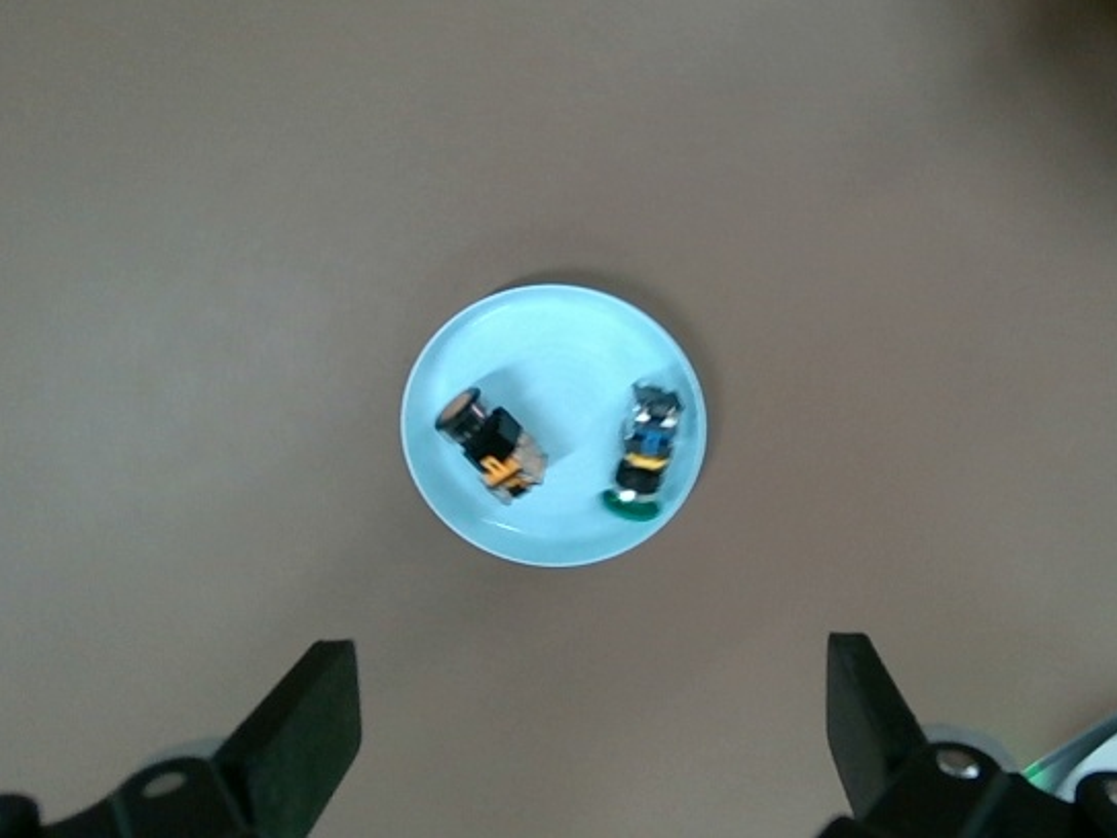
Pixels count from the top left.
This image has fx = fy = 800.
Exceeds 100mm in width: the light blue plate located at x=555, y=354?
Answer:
Yes.
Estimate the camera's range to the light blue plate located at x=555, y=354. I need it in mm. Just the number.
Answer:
486
